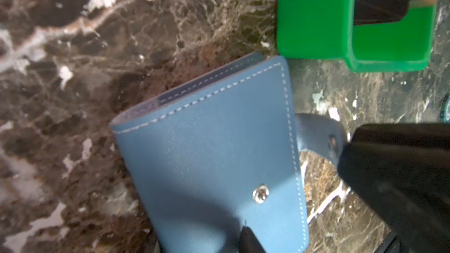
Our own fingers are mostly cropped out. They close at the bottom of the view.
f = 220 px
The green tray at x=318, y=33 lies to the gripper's right.
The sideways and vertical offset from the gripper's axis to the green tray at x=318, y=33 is 2.1in right and 2.9in up.
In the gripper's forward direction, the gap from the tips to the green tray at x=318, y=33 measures 1.4in.
